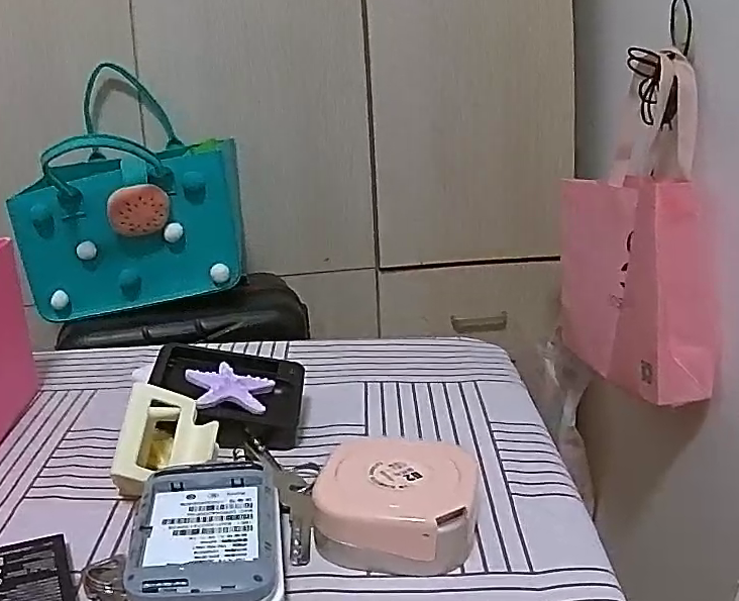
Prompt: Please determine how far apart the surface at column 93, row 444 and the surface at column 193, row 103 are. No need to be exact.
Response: 83 centimetres

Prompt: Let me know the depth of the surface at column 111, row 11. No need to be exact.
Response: 106 centimetres

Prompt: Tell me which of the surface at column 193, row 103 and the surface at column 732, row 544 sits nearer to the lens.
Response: The surface at column 732, row 544

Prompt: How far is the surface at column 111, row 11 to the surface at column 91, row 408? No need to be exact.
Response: 83 centimetres

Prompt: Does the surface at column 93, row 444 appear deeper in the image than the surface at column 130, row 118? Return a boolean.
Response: False

